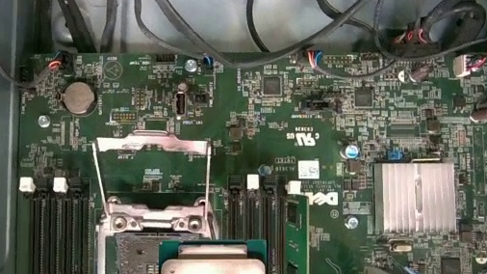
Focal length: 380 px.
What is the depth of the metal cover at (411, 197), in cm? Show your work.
Real size ≈ 4.6 cm
Edges: (375, 198), (454, 196)
Size in the image = √((454 − 375)² + (198 − 196)²) = 79 px
Depth = focal length × real size / size in the image = 380 × 4.6 / 79 = 22.1 cm
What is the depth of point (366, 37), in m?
0.256
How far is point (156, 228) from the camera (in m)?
0.237
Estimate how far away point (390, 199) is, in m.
0.227
